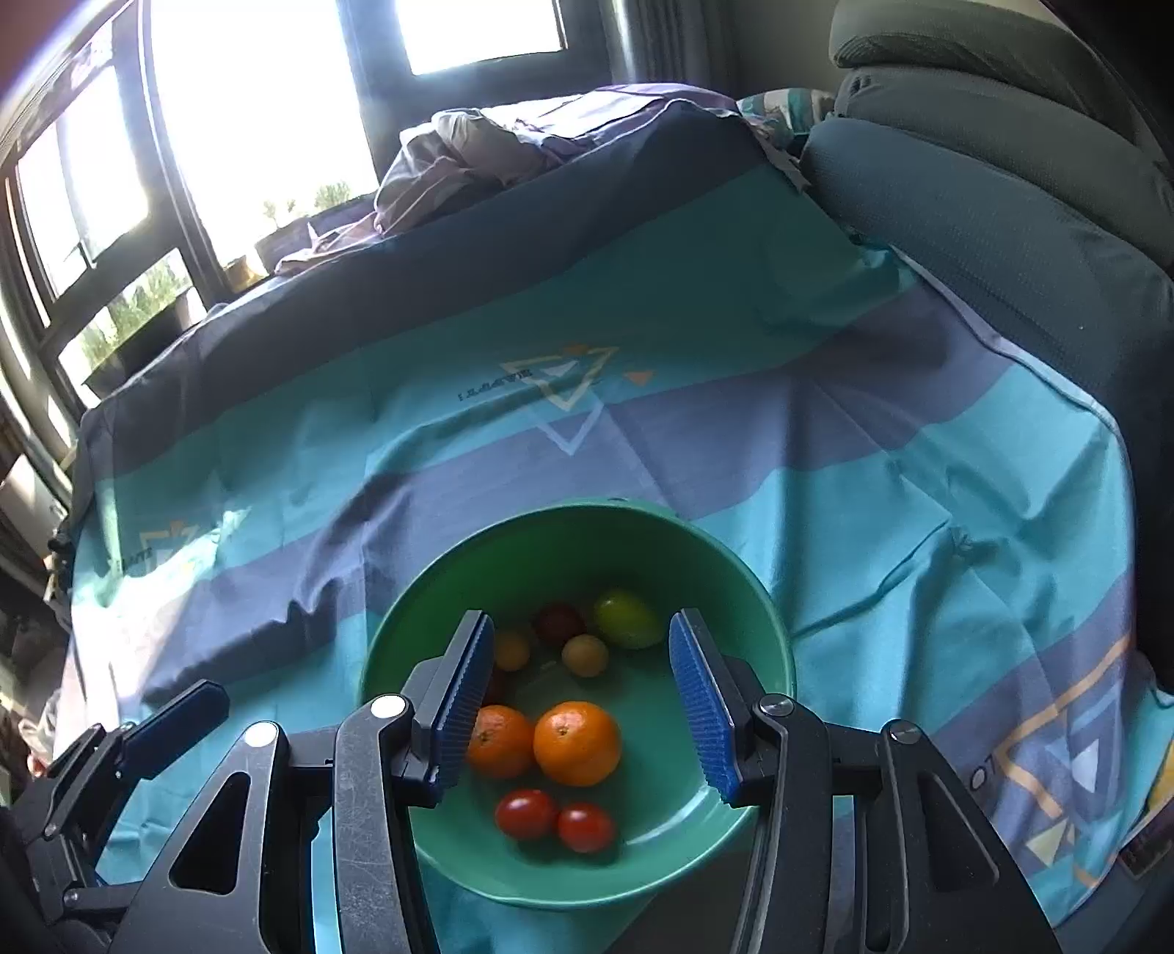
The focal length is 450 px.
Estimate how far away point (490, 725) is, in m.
0.214
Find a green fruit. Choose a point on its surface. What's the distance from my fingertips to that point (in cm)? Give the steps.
Where the fingertips would meet: pixel (589, 628), depth ≈ 12.9 cm
Green fruit: pixel (625, 621), depth ≈ 25.4 cm
Forward = object depth − fingertip depth = 25.4 − 12.9 = 12.5 cm
Right of the fingertips ≈ 2.2 cm
Down from the fingertips ≈ 3.1 cm
Straight-line distance = √(forward² + right² + down²) = √(12.5² + 2.2² + 3.1²) = 13.1 cm
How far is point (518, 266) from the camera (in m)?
0.514
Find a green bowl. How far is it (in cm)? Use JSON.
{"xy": [569, 551], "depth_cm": 26.4}
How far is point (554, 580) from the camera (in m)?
0.273
